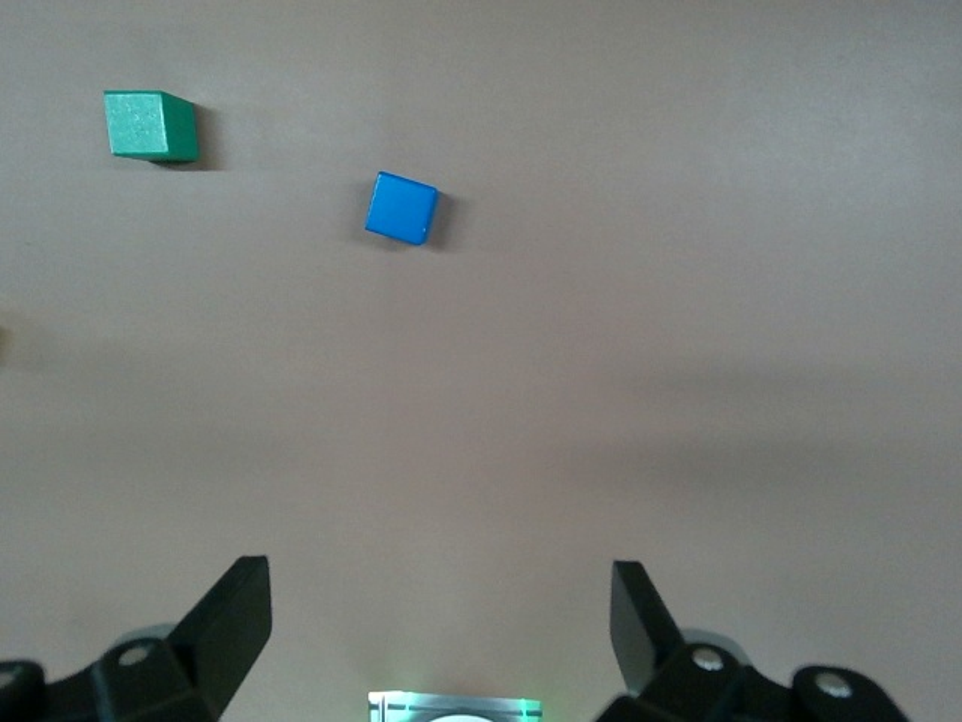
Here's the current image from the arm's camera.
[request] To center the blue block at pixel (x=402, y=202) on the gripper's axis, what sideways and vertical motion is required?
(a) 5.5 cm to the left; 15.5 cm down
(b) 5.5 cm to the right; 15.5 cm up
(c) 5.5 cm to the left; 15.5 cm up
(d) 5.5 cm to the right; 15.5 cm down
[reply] c
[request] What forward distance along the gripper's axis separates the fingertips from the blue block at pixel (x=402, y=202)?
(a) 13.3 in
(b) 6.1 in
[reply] a
